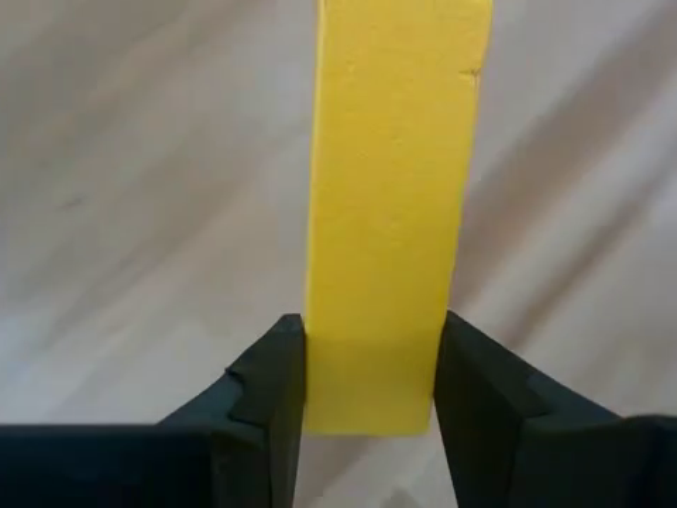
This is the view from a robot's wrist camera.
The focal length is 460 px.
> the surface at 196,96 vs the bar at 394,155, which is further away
surface at 196,96
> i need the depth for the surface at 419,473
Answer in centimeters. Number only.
21.2
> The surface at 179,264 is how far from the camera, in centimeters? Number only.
14.9
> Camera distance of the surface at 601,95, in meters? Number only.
0.214
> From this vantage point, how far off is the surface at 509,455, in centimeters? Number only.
6.7
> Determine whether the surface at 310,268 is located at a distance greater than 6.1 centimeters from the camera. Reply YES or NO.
YES
